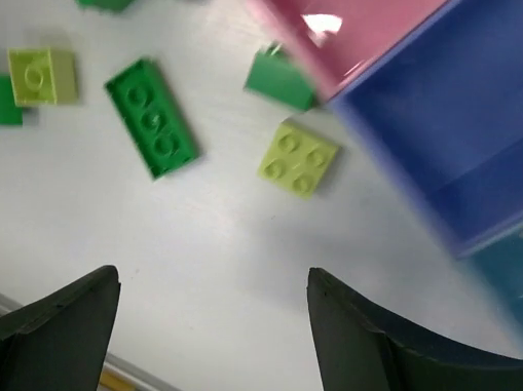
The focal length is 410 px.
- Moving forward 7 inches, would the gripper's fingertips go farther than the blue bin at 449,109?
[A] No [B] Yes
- [B]
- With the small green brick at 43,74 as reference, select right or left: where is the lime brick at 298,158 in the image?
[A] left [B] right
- [B]
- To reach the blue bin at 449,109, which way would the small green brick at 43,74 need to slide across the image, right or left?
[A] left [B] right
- [B]
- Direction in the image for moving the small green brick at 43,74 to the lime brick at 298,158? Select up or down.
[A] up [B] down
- [B]
